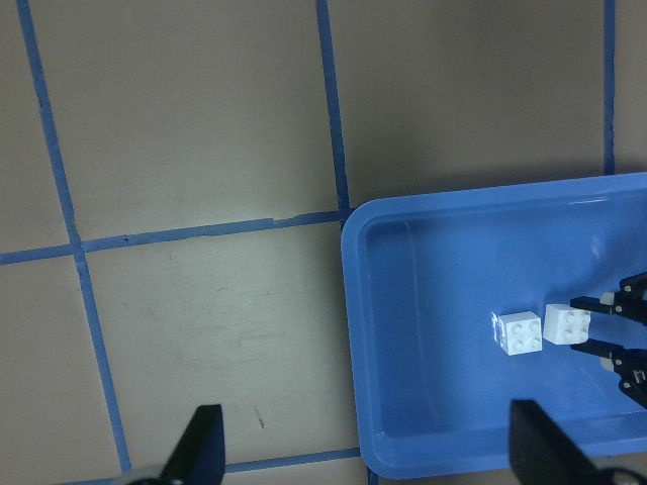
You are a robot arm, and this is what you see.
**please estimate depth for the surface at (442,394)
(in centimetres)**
Somewhere near 45.6 cm.

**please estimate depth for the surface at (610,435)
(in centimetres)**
Somewhere near 44.7 cm.

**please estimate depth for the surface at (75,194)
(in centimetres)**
Somewhere near 40.9 cm.

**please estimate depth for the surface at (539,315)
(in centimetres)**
Somewhere near 44.3 cm.

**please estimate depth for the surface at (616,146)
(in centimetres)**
Somewhere near 41.7 cm.

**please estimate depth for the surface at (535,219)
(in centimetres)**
Somewhere near 42.6 cm.

